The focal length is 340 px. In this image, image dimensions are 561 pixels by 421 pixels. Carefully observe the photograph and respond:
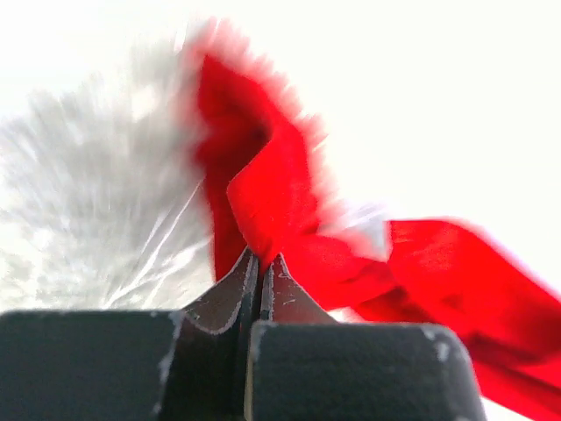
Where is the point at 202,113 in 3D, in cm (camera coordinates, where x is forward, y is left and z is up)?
(28.9, 6.5, 8.4)

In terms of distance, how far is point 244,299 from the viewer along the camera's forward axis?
88 mm

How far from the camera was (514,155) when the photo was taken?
2.436 ft

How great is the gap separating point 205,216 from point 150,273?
0.229 feet

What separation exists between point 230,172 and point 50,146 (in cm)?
13.7

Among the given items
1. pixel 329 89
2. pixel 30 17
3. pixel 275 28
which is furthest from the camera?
pixel 329 89

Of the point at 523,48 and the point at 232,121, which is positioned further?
the point at 523,48

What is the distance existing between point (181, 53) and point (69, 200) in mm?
139

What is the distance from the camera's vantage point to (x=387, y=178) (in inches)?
18.77

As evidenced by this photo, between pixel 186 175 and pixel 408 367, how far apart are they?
285 millimetres

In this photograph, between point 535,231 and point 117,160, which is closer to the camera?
point 117,160

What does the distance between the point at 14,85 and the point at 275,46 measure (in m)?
0.205

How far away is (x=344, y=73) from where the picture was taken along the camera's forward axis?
1.225 feet

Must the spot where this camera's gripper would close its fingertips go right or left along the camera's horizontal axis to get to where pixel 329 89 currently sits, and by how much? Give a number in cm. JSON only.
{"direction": "right", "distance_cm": 5.9}

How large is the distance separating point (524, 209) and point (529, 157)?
0.122 meters

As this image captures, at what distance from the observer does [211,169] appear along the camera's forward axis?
1.008 feet

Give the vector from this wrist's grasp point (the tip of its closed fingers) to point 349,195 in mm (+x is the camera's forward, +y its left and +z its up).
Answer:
(287, -95, 40)

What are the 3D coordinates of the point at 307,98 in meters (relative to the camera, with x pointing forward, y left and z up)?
(0.352, -0.029, 0.117)

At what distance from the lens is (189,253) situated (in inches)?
12.59

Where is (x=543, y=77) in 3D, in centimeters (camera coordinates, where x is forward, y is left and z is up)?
(61.9, -48.1, 24.6)

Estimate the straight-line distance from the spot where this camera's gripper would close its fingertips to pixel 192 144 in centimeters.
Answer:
17.5

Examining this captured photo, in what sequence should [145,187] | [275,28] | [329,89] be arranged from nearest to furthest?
[145,187] < [275,28] < [329,89]

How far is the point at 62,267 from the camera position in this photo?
25.7 centimetres

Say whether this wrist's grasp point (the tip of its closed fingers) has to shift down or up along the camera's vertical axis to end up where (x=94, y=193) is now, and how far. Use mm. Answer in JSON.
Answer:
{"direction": "up", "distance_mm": 32}

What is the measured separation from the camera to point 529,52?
1.853 feet

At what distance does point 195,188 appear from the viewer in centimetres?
30.5

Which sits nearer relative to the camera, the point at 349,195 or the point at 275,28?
the point at 275,28
